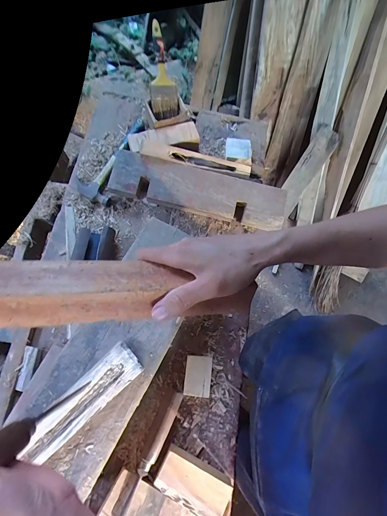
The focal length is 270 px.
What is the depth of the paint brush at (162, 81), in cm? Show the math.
Opposite edges: (155, 18), (162, 119)
Real span across the view ~ 26.0 cm
Span in pixels = sqrt((162 - 155)**2 + (119 - 18)**2) = 101 px
Distance = focal length * real span / span in pixels = 270 * 26.0 / 101 = 69.5 cm
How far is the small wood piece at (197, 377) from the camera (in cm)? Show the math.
Opposite edges: (200, 356), (195, 397)
Real span across the view ~ 8.6 cm
Span in pixels = sqrt((200 - 195)**2 + (397 - 356)**2) = 41 px
Distance = focal length * real span / span in pixels = 270 * 8.6 / 41 = 56.6 cm
